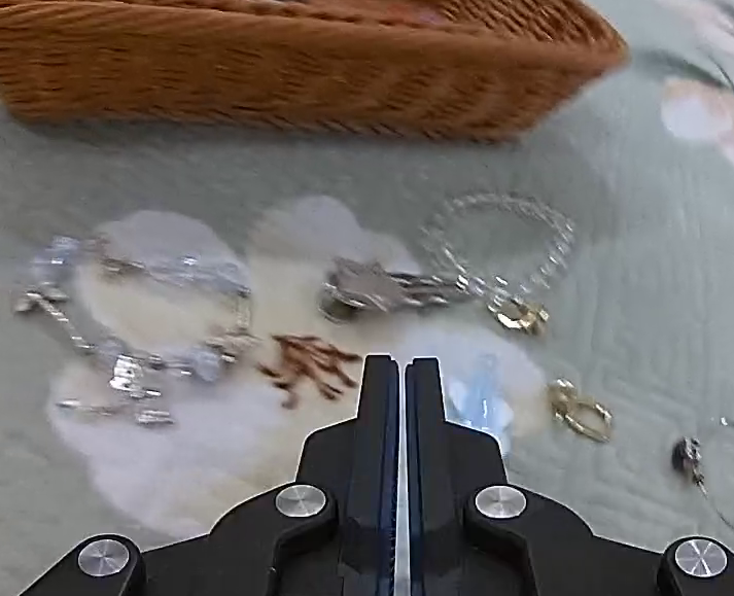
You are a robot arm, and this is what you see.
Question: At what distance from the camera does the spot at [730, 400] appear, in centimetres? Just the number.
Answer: 20.6

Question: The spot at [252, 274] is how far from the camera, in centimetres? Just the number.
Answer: 19.8

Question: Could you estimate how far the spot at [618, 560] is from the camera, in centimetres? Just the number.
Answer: 7.5

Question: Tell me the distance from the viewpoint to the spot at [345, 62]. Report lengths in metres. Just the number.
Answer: 0.217

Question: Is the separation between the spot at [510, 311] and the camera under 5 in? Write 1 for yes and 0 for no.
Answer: 0

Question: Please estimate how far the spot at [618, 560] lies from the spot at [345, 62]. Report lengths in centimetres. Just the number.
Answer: 19.0

